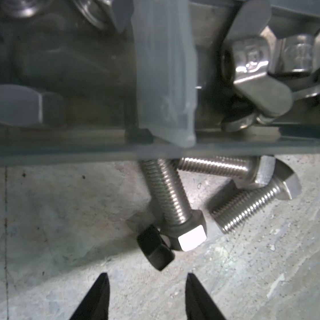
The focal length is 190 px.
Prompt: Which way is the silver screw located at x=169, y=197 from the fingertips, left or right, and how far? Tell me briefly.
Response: 0.013 m right, approximately.

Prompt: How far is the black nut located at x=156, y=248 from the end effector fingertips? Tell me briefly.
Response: The gap is 0.016 m.

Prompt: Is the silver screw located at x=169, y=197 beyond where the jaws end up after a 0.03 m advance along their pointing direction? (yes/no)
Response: No.

